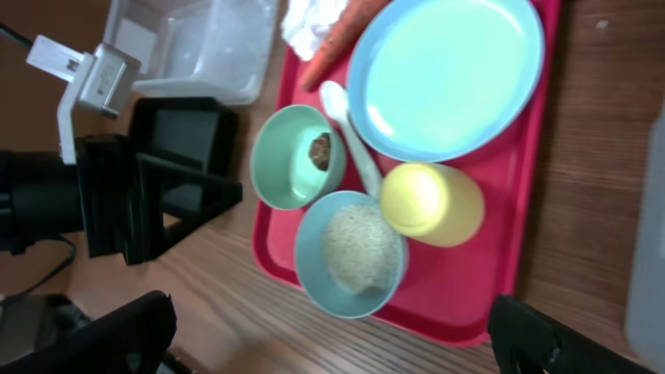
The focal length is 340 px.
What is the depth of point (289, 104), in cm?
44.8
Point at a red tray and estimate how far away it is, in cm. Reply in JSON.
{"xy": [455, 278], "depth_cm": 30.5}
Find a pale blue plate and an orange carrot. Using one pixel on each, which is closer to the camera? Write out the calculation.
Pale blue plate: pixel (449, 53), depth ≈ 33.3 cm
Orange carrot: pixel (345, 30), depth ≈ 37.8 cm
Compare the depths: 33.3 < 37.8
Closer: pale blue plate
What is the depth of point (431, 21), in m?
0.35
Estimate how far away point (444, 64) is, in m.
0.34
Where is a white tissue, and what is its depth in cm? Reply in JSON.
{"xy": [313, 15], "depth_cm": 41.4}
